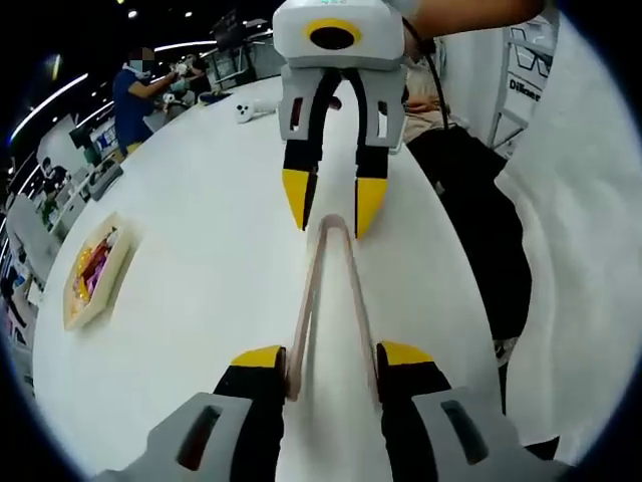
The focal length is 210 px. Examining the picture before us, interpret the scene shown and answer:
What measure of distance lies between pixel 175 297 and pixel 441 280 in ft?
0.74

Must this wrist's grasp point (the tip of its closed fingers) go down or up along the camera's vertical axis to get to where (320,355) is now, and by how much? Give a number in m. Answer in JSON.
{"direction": "down", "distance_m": 0.018}

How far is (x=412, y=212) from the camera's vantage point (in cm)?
18.9

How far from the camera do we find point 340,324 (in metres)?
0.13

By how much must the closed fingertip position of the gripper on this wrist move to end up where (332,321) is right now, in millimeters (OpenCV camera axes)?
(6, -1, 11)

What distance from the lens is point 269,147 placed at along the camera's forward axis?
1.018 ft

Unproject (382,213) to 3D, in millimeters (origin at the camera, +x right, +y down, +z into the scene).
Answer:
(52, -31, 191)

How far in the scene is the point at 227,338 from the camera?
0.430 ft

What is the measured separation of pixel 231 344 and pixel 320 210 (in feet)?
0.46

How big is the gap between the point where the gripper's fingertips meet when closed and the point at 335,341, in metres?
0.01

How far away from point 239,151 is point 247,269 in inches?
10.04

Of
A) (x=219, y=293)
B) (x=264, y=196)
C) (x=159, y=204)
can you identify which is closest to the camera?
(x=219, y=293)

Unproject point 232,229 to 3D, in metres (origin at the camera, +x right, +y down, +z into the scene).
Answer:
(-0.095, -0.017, 0.199)

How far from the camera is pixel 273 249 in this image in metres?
0.18

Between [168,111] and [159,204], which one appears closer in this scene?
[159,204]

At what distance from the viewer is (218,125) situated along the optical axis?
483mm

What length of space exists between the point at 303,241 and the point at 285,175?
59 mm

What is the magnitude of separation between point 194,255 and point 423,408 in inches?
8.51

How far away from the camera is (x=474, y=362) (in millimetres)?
102

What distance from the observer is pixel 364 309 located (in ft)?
0.45

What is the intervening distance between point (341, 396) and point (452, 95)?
118.61 inches

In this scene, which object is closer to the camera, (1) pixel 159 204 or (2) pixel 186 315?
(2) pixel 186 315

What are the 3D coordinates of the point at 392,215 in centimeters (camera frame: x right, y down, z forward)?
(6.1, -2.9, 18.9)

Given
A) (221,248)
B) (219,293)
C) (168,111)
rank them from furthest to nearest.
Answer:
1. (168,111)
2. (221,248)
3. (219,293)

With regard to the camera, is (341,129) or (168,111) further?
(168,111)

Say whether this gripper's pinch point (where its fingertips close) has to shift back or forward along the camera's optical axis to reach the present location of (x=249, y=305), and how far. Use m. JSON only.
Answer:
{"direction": "forward", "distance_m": 0.022}

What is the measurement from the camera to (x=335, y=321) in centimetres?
13.5
